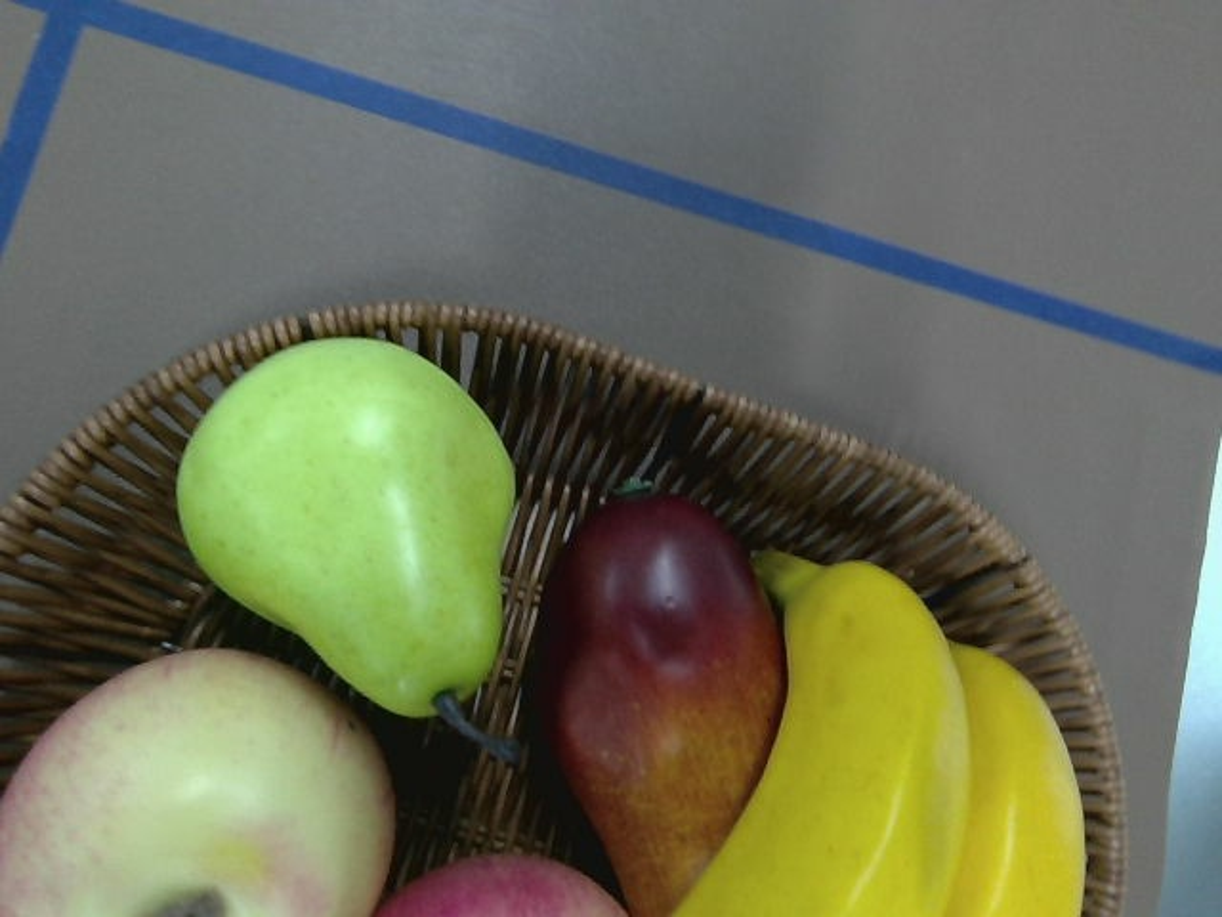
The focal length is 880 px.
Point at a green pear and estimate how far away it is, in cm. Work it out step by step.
Location: (344, 516)
Opposite edges: (312, 649), (486, 416)
Size in the image = √((486 − 312)² + (649 − 416)²) = 291 px
Real size ≈ 6.6 cm
Distance from the camera = focal length × real size / size in the image = 880 × 6.6 / 291 = 20.0 cm
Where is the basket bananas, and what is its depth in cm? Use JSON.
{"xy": [871, 765], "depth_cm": 17.7}
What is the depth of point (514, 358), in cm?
23.3
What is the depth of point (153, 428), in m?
0.21
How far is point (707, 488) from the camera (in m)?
0.26
